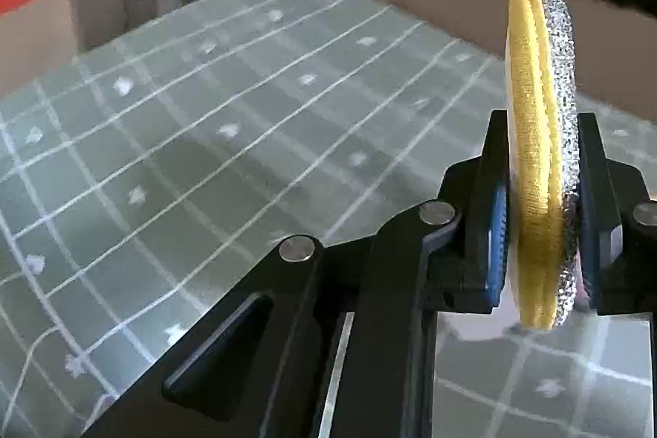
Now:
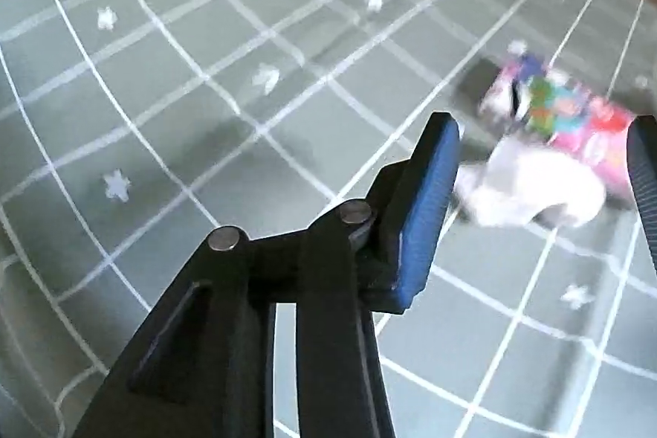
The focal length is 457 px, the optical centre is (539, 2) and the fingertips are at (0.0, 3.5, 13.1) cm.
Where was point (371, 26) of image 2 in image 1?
[359, 183]
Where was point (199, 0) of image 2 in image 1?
[210, 174]
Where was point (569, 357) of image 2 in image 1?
[546, 435]
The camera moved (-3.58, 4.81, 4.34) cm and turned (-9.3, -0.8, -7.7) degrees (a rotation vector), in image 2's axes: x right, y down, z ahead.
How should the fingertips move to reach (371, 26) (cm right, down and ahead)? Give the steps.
Match in image 1: (359, 183)
Lens distortion: too large to triangulate
Estimated depth ≈ 26.6 cm
Right of the camera ≈ -10.3 cm
Down from the camera ≈ 1.4 cm
Offset = (right, down, depth) − fingertips = (-10.3, 1.4, 26.6) − (0.0, 3.5, 13.1) = (-10.3, -2.1, 13.5) cm
Would closing now pinch that exact spot? no
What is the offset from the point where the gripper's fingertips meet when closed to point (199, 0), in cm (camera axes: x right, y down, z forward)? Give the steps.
Match in image 1: (210, 174)
Lens distortion: too large to triangulate
Estimated depth ≈ 21.1 cm
Right of the camera ≈ -19.7 cm
Down from the camera ≈ -0.2 cm
Offset = (right, down, depth) − fingertips = (-19.7, -0.2, 21.1) − (0.0, 3.5, 13.1) = (-19.7, -3.7, 8.0) cm
Would closing now pinch that exact spot? no
